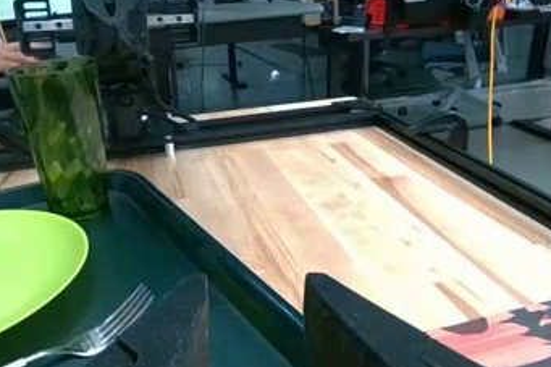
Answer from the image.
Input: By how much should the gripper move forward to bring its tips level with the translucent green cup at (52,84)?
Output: 39.5 cm
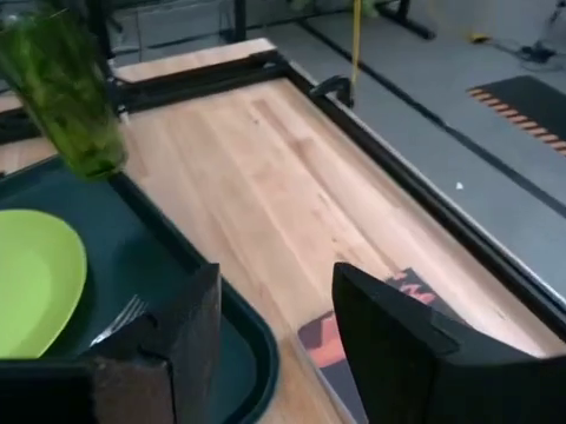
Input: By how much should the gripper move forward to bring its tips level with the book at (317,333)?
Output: 20.7 cm
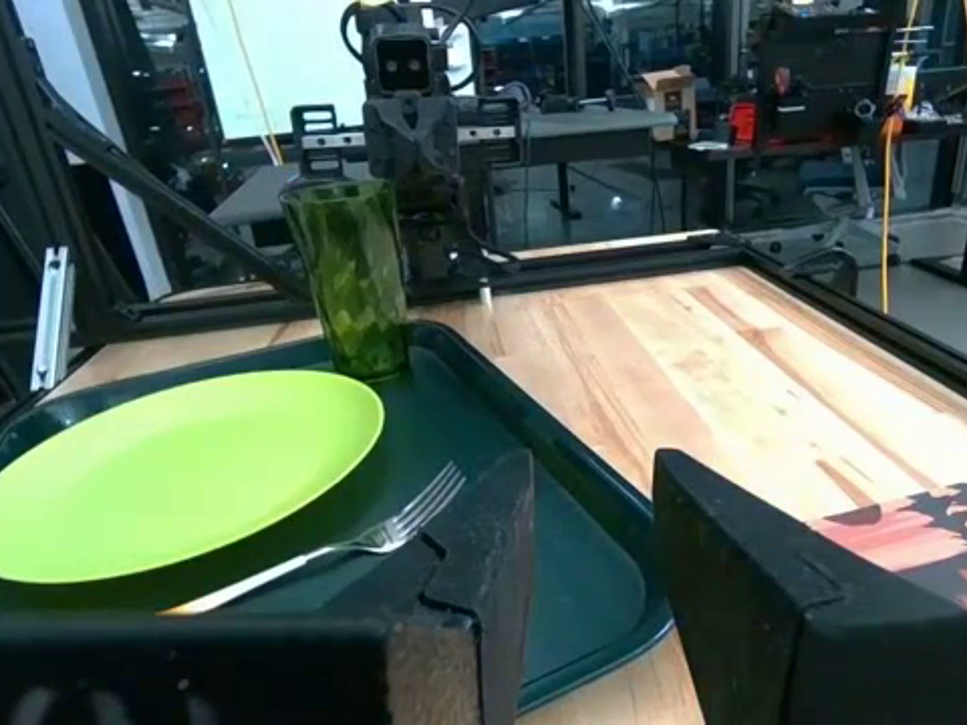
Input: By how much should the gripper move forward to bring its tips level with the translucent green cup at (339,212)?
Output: 39.5 cm
